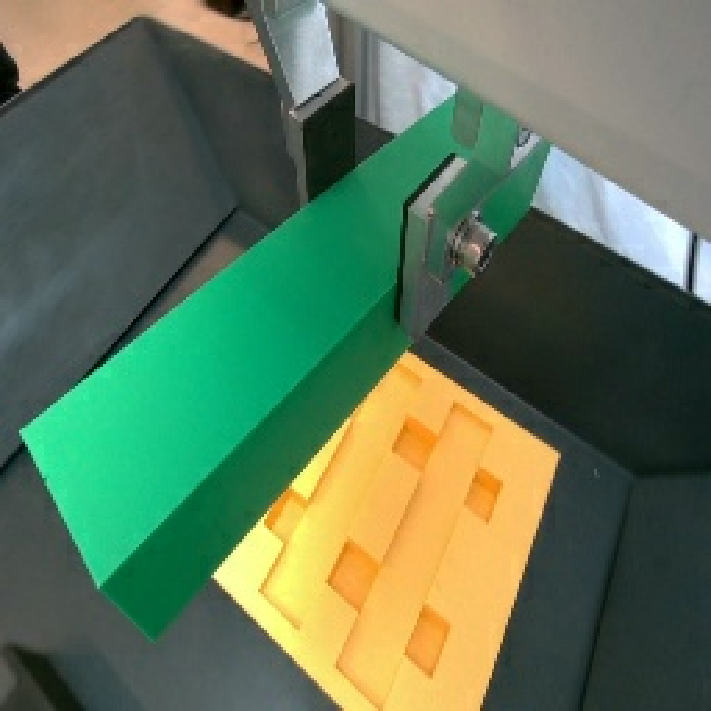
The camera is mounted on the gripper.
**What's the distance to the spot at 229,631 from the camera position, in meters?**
about 0.374 m

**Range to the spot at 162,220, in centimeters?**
about 53.7 cm

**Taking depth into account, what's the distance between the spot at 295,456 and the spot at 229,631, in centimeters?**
about 31.3 cm

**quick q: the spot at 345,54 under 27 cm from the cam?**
nope

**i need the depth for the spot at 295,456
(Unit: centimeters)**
about 11.9 cm

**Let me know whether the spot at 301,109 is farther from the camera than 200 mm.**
nope

